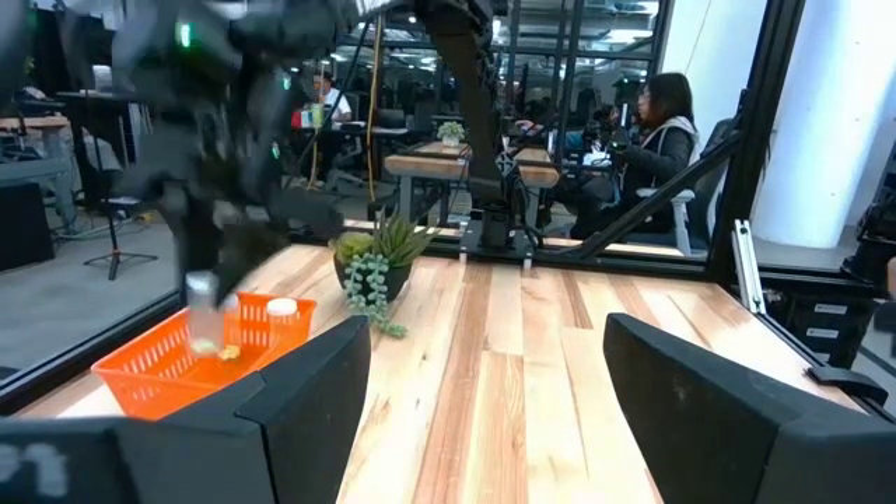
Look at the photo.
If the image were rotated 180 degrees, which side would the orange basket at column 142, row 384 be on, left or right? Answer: Right.
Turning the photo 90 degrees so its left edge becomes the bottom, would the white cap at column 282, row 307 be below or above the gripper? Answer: Below.
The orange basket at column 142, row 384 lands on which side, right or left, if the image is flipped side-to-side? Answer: Right.
